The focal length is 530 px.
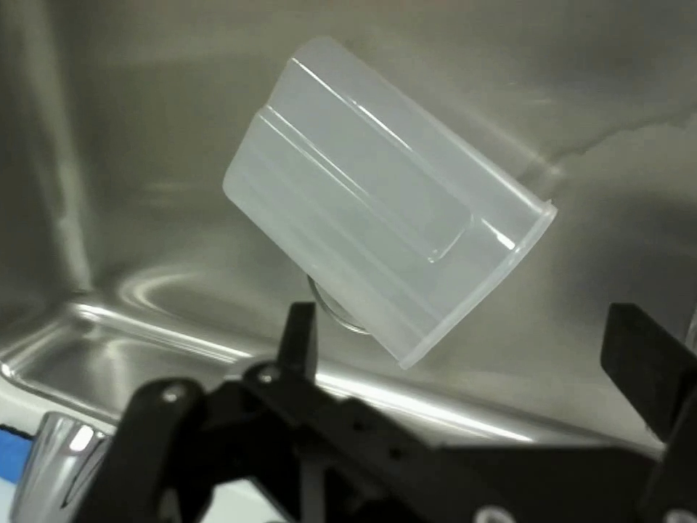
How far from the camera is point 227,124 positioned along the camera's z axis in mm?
497

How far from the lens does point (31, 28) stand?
19.52 inches

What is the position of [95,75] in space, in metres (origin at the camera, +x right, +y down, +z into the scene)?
(-0.245, -0.180, 0.521)

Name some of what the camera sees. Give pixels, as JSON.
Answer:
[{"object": "drain", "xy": [340, 315]}]

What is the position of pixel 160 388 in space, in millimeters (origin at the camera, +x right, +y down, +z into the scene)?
(-37, 25, 107)

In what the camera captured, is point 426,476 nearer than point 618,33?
Yes

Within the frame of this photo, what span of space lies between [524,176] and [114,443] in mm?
374

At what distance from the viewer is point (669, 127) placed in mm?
357

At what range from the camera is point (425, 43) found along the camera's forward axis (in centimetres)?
39.9

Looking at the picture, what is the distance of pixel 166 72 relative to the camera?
0.498 metres

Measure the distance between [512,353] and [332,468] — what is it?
0.409 m

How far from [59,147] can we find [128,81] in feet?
0.365

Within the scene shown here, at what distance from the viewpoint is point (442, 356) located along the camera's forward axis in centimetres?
50.0

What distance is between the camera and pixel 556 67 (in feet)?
1.217

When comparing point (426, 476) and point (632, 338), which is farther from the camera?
point (632, 338)

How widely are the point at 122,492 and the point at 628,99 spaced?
38.6 centimetres

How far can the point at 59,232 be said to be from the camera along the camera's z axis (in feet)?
1.944

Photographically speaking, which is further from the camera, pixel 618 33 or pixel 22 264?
pixel 22 264
